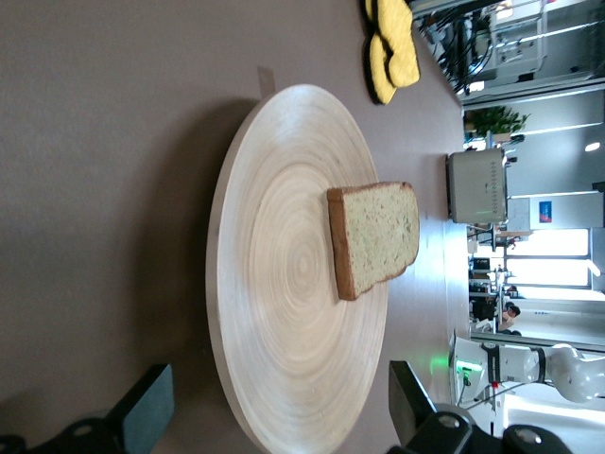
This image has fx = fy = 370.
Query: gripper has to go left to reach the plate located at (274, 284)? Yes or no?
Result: Yes.
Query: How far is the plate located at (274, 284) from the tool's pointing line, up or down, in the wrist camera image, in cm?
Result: Roughly 1 cm up.
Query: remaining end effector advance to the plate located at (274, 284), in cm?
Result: It's 12 cm.
